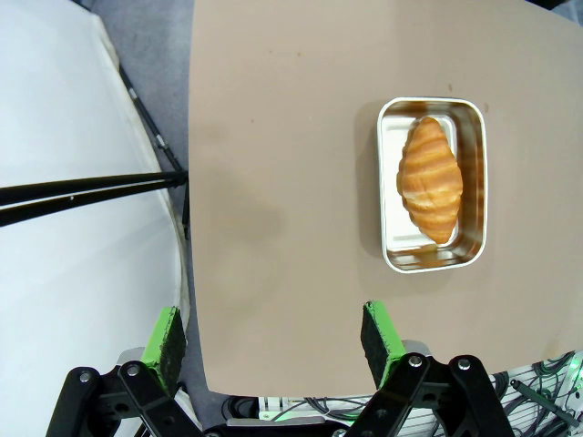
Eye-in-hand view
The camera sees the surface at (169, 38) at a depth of 1.10 metres.
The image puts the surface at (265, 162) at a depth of 0.37 metres.
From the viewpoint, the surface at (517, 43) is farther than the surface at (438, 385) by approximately 0.24 metres.
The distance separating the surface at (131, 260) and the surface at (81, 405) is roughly 0.92 metres.
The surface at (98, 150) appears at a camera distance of 0.89 metres.
